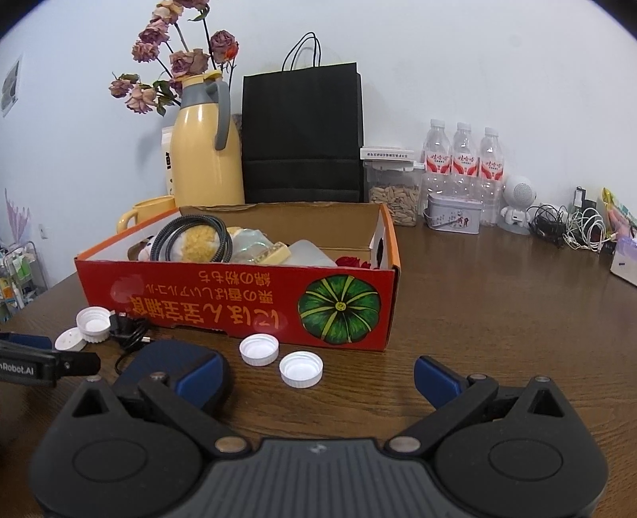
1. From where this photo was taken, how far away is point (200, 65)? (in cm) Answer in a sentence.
The distance from the camera to point (200, 65) is 42.9 centimeters.
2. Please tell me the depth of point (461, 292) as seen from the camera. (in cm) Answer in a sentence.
Point (461, 292) sits 30.8 centimeters from the camera.
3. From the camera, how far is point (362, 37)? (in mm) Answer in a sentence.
Point (362, 37) is at a depth of 489 millimeters.
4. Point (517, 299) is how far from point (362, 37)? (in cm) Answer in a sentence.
Measured point to point, point (362, 37) and point (517, 299) are 63.1 centimeters apart.
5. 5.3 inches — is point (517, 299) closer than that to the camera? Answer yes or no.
no
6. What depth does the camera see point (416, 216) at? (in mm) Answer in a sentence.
From the lens, point (416, 216) is about 540 millimeters away.
